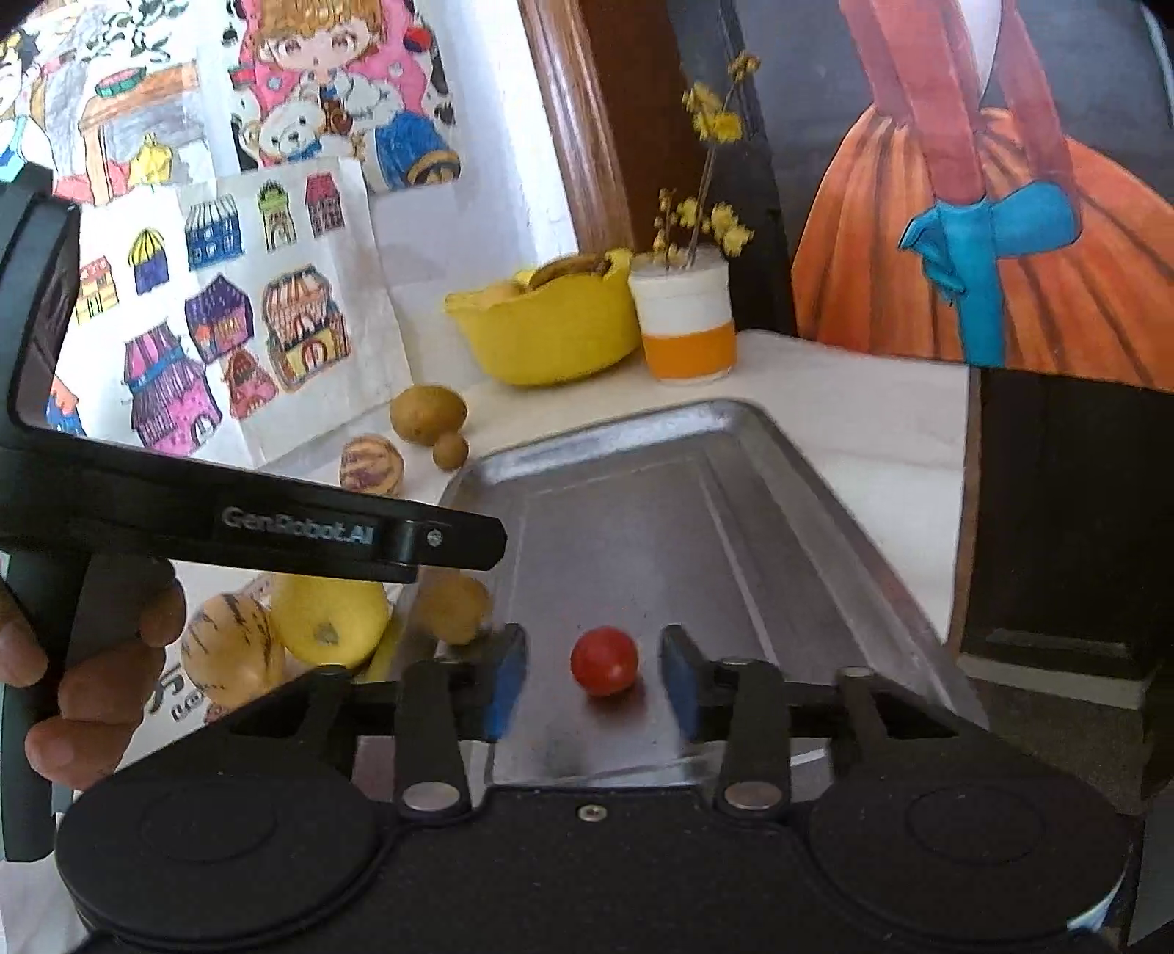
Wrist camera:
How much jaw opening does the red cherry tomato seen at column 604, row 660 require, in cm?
2.3 centimeters
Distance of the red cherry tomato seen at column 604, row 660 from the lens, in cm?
17.2 centimeters
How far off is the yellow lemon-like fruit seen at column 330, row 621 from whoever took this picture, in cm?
19.0 centimeters
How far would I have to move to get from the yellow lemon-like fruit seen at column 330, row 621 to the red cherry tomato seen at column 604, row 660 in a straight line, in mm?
106 millimeters
